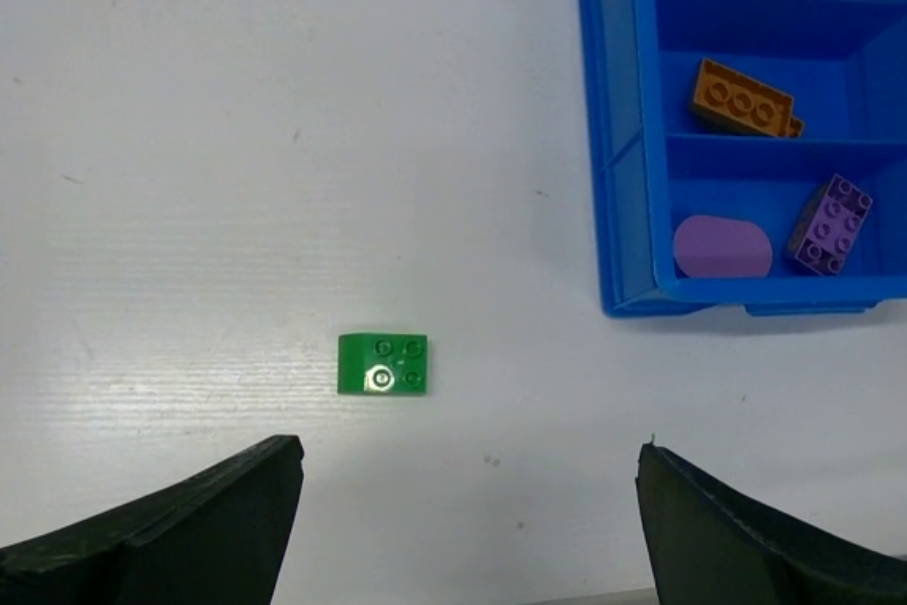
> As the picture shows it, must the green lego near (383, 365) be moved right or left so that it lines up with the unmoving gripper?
Right
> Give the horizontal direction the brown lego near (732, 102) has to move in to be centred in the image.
Left
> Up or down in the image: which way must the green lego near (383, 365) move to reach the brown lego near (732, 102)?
Up
